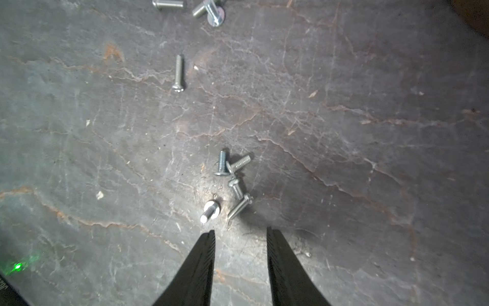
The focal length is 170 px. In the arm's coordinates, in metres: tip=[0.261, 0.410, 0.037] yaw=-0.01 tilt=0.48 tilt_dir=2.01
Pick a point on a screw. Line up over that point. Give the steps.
Screw: at (247, 201)
Spot straight below the gripper: (249, 224)
Offset right in the picture ≈ -0.002 m
Offset up in the picture ≈ 0.016 m
Picture right, in the arm's axes = (cos(yaw), sin(yaw)) = (cos(-0.01), sin(-0.01)) = (1.000, -0.010)
Picture up, in the arm's axes = (-sin(yaw), cos(yaw)) = (0.010, 1.000)
Move = offset right × picture right + offset up × picture up = -0.002 × (1.000, -0.010) + 0.016 × (0.010, 1.000) = (-0.002, 0.016) m
Target = tip + move = (0.261, 0.410) + (-0.002, 0.016) = (0.259, 0.426) m
Distance to move = √((-0.002)² + 0.016²) = 0.016 m
Already lined up (within 0.02 m)? 0.016 < 0.02, so yes
